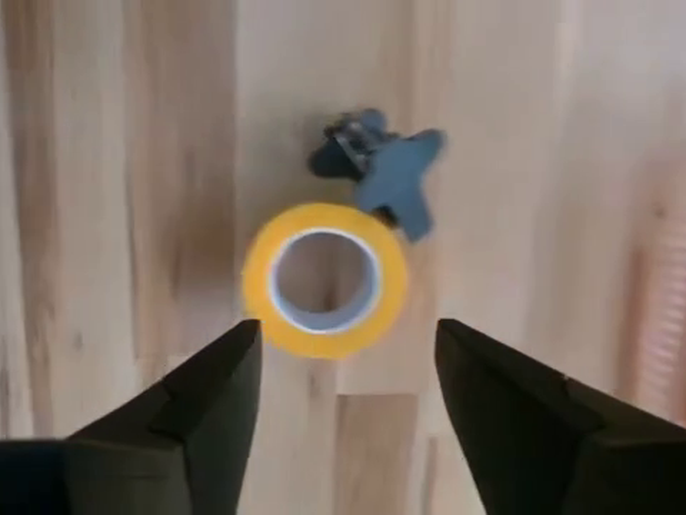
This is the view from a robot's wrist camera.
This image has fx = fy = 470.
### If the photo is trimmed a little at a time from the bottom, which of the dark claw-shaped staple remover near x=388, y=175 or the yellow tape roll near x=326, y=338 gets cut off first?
the yellow tape roll

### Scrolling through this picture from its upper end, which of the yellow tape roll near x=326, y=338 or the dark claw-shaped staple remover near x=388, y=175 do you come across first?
the dark claw-shaped staple remover

